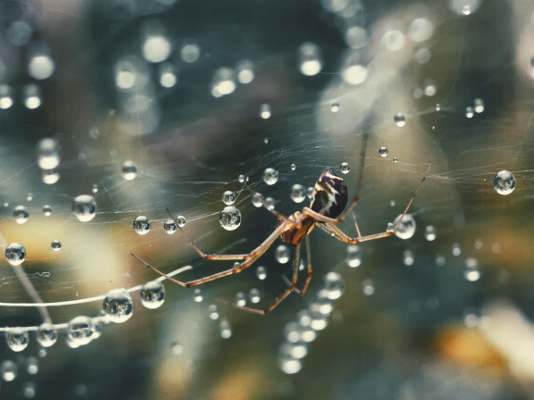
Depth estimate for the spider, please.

5 cm.

